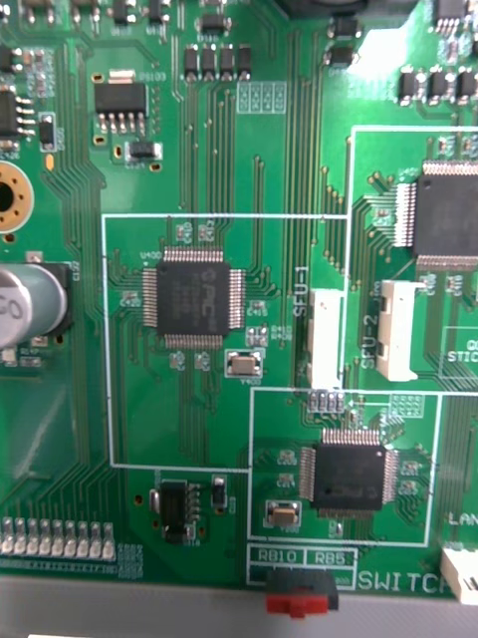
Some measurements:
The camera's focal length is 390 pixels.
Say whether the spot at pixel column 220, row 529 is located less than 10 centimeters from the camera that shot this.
Yes

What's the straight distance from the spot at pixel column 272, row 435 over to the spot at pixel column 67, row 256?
38 millimeters

